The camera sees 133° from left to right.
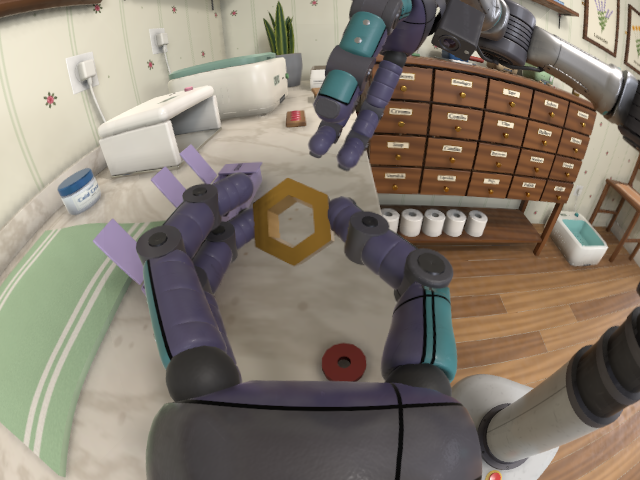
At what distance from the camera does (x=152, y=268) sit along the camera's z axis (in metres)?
0.05

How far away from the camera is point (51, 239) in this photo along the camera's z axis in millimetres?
255

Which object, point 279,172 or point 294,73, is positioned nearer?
point 279,172

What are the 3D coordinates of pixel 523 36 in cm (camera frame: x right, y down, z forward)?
(24.6, -24.6, 20.2)

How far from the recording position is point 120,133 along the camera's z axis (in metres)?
0.34

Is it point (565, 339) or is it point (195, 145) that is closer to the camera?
point (195, 145)

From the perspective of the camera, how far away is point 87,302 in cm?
17.8

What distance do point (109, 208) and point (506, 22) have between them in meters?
0.56

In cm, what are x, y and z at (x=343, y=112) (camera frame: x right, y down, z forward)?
(0.7, -3.7, 7.5)

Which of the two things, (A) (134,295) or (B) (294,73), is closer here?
(A) (134,295)

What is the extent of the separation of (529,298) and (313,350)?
1.40m

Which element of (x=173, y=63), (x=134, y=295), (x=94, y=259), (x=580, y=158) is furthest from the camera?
(x=580, y=158)

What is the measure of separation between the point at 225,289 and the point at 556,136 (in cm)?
134.6

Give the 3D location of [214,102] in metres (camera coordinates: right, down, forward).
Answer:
(-0.215, -0.280, 0.485)

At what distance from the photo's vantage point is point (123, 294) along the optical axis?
0.630ft

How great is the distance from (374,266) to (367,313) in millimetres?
112

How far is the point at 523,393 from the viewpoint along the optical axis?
0.53 meters

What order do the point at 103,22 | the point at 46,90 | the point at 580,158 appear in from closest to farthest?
the point at 46,90, the point at 103,22, the point at 580,158

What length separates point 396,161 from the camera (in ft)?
3.26

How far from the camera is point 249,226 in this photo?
0.09 meters

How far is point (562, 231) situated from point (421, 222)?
1037 mm

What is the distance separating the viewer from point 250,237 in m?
0.09

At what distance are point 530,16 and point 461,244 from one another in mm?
1362
